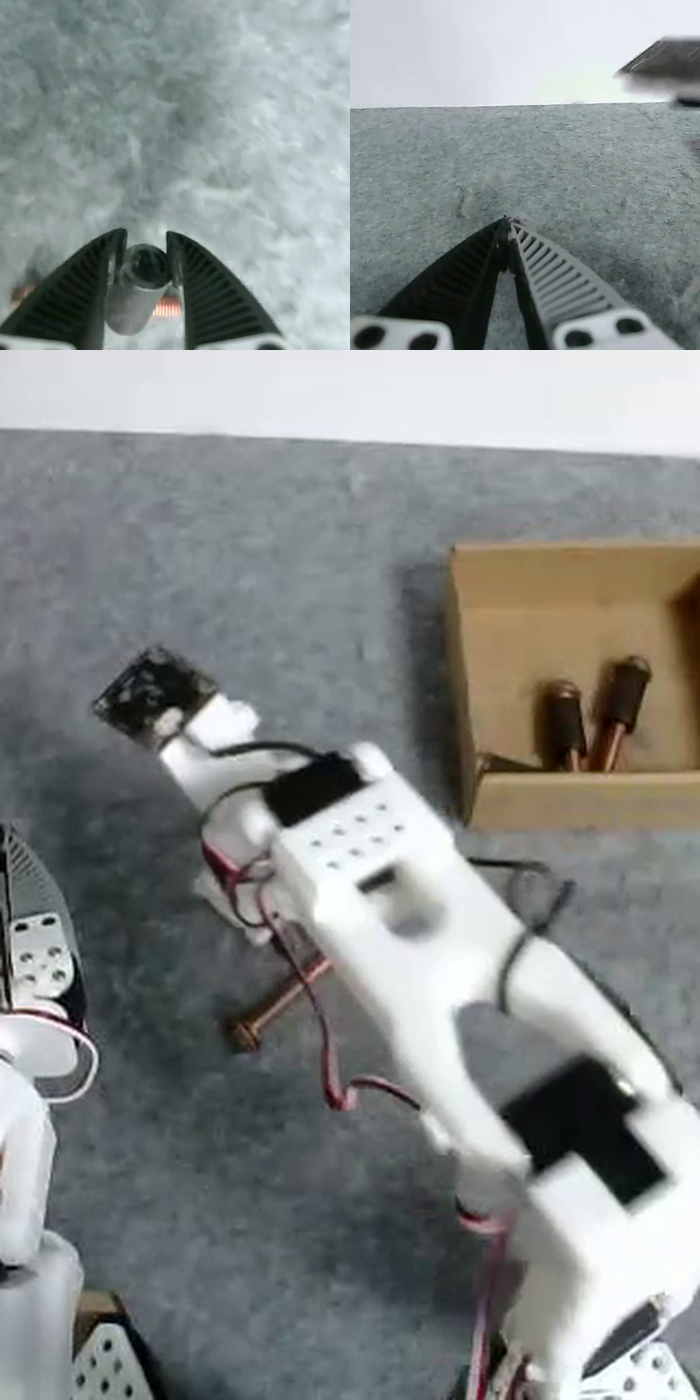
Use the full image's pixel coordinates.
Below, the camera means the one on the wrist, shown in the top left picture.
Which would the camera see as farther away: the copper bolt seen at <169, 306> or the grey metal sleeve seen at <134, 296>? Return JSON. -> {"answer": "copper bolt"}
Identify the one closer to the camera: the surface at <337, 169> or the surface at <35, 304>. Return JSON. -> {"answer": "surface at <35, 304>"}
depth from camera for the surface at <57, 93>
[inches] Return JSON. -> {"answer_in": 5.8}
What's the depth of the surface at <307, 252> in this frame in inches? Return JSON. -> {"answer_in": 6.7}
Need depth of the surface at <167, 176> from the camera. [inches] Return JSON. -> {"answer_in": 6.2}
